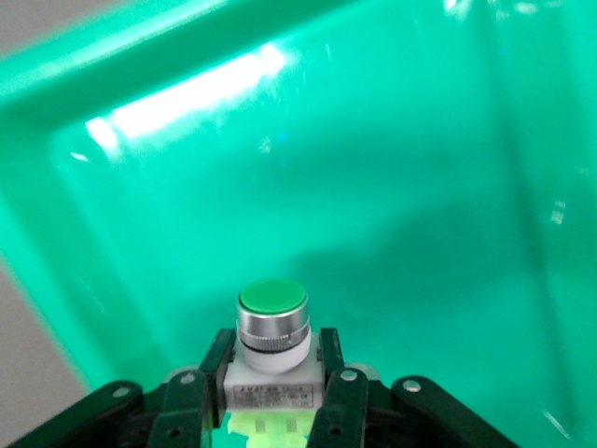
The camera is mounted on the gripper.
### Please tell me the depth of the tray floor located at <373, 187> as seen from the camera. (in inches)
Depth: 7.1 inches.

### Identify whichever of the green button located at <272, 322> and the point at <302, 259> lies farther from the camera.
The point at <302, 259> is the farther one.

### The point at <302, 259> from the green button located at <272, 322>, distance in inches?
approx 2.8 inches

### Report the depth value at the point at <492, 167>. (in inches)
I'd say 7.0 inches.

### What's the distance to the point at <340, 263> from the camera position in inches?
Maybe 7.5 inches.

### By what amount is the point at <154, 350> deeper than the point at <305, 45> in inches?
By about 1.5 inches.

### what depth is the point at <560, 282> at
(in inches)
Approximately 7.4 inches.

### Taking depth into account, what's the distance between the point at <560, 282> and the tray floor located at <373, 187> in inches?
Around 4.4 inches.

